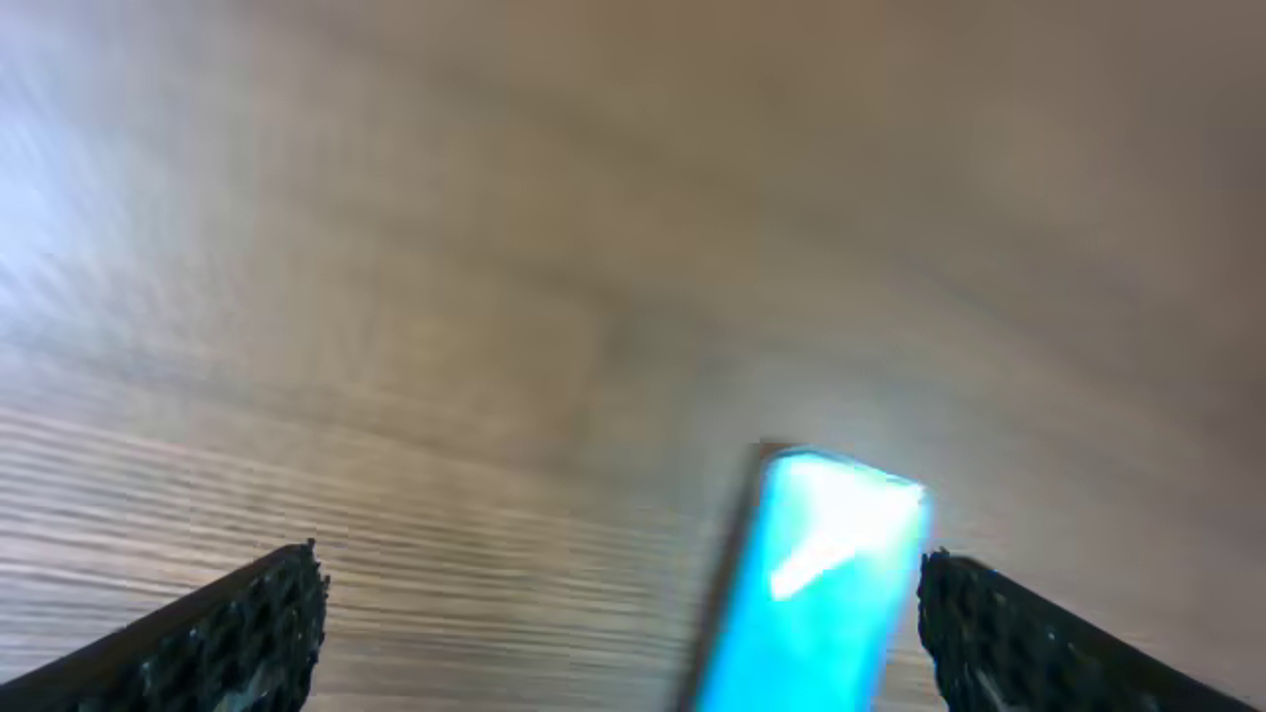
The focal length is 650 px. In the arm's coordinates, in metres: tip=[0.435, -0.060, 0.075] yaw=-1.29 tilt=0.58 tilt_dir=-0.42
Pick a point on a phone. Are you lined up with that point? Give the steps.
Phone: at (827, 534)
Spot straight below the gripper: (505, 471)
Offset right in the picture ≈ 0.105 m
Offset up in the picture ≈ -0.027 m
Picture right, in the arm's axes = (cos(yaw), sin(yaw)) = (cos(-1.29), sin(-1.29)) = (0.277, -0.961)
Picture up, in the arm's axes = (-sin(yaw), cos(yaw)) = (0.961, 0.277)
Move = offset right × picture right + offset up × picture up = 0.105 × (0.277, -0.961) + (-0.027) × (0.961, 0.277) = (0.003, -0.108) m
Goal = tip + move = (0.435, -0.060) + (0.003, -0.108) = (0.438, -0.168) m
Distance to move = √(0.003² + (-0.108)²) = 0.108 m
Lined up (within 0.02 m)? 0.108 ≥ 0.02, so no
